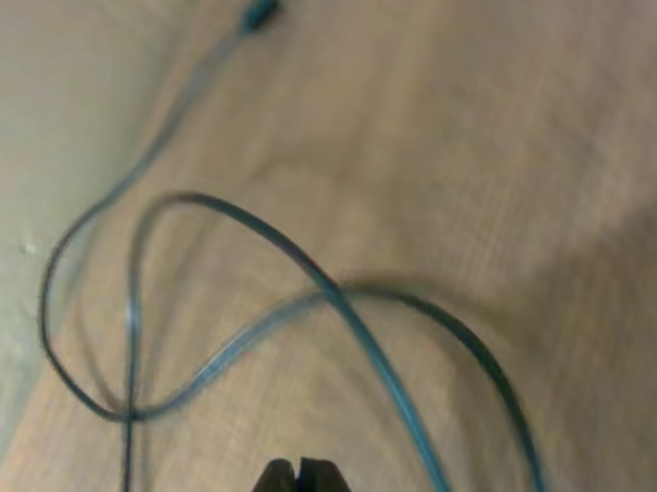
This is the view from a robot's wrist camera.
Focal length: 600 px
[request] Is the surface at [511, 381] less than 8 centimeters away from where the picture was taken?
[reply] Nope
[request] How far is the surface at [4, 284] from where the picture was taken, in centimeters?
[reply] Roughly 30.3 centimeters
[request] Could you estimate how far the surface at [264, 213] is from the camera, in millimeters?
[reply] Roughly 235 millimeters
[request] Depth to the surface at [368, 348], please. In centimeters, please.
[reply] Roughly 17.0 centimeters
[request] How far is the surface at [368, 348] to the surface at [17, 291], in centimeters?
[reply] Roughly 22.4 centimeters
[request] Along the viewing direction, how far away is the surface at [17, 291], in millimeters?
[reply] Roughly 307 millimeters
